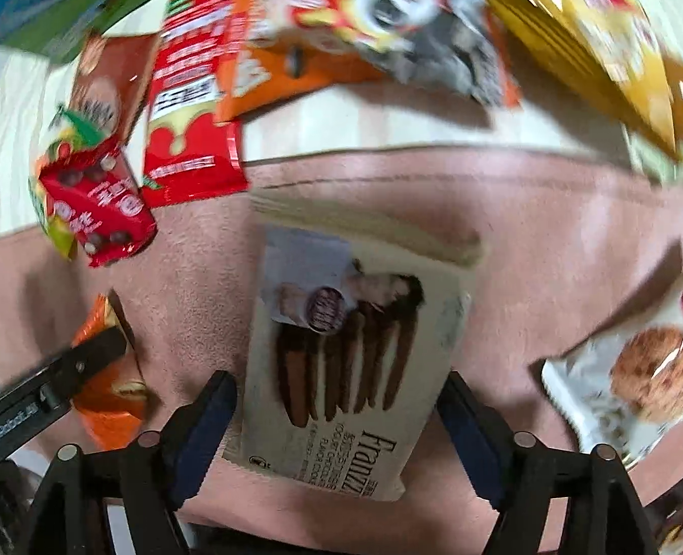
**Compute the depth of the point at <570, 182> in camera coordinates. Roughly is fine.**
8 centimeters.

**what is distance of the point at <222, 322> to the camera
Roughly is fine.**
12 centimeters.

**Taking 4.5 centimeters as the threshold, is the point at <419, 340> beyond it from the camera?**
Yes.

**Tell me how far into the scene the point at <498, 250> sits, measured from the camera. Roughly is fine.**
9 centimeters.

